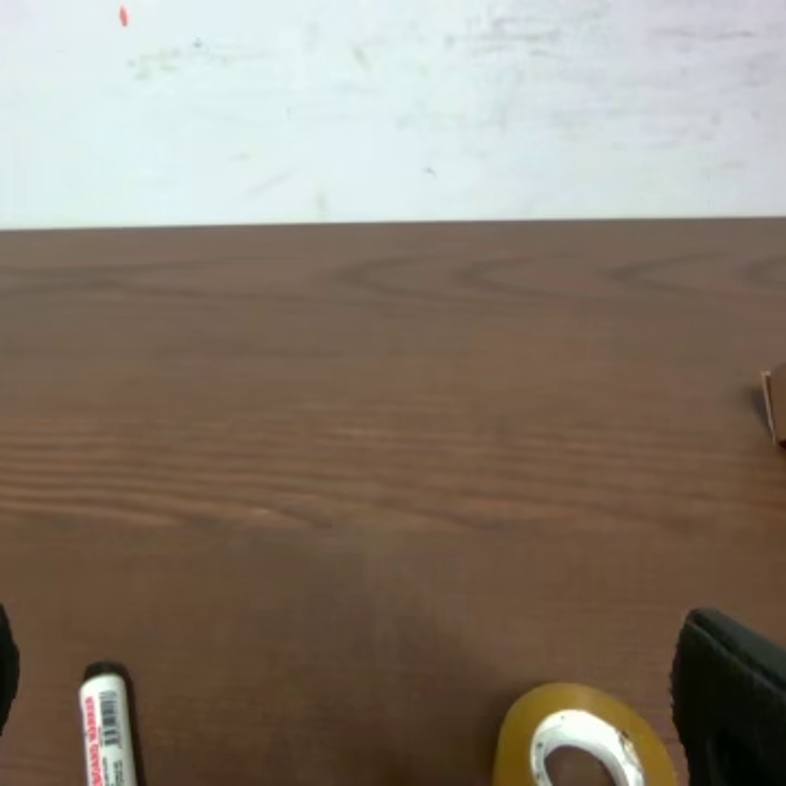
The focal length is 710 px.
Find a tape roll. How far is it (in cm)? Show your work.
Position in the image: (566, 717)
Edges: (501, 734), (656, 734)
Size in pixels = 656 − 501 = 155 px
Physical size ≈ 4.9 cm
Depth = focal length × physical size ÷ size in pixels = 710 × 4.9 ÷ 155 = 22.4 cm
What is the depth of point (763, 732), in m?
0.075
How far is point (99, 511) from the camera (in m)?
0.346
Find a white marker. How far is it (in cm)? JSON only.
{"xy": [110, 730], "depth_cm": 24.0}
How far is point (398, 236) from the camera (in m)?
0.583
